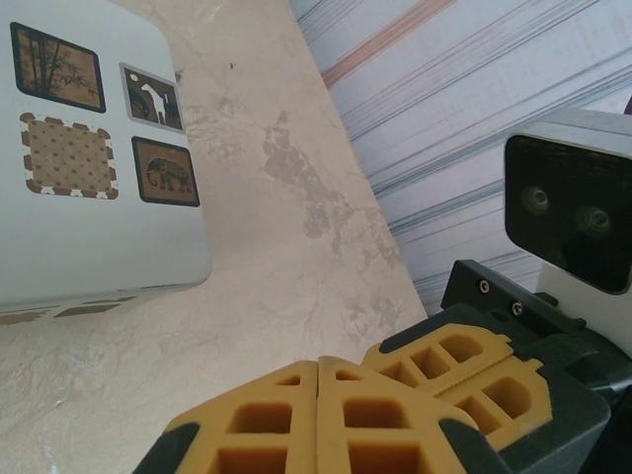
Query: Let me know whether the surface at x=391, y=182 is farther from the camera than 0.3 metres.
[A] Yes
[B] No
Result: A
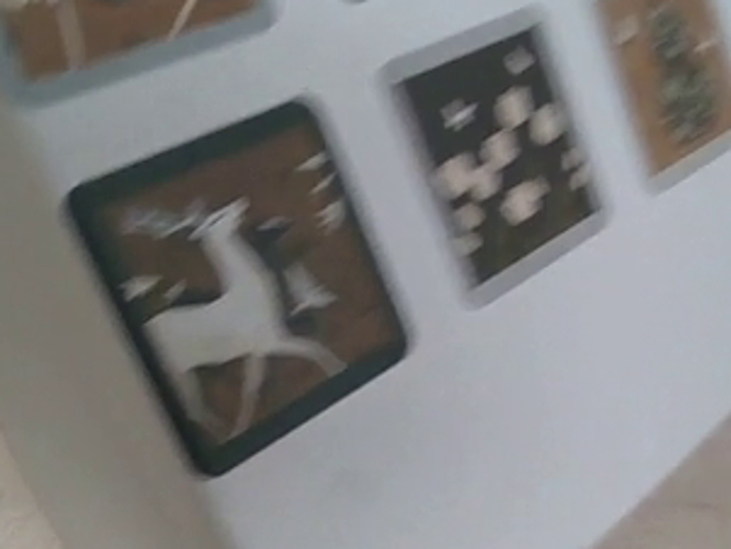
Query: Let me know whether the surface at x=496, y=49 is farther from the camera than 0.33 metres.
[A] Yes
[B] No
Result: B
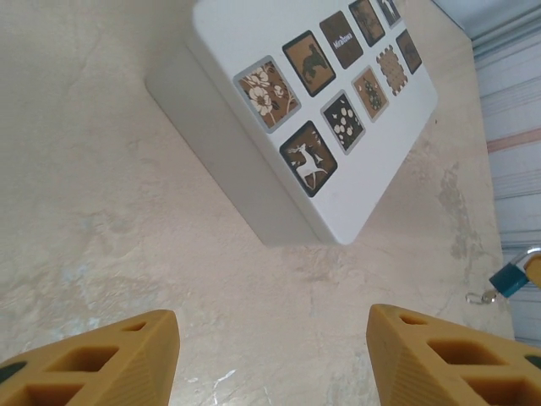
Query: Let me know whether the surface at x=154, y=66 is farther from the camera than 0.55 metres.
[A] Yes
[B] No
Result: B
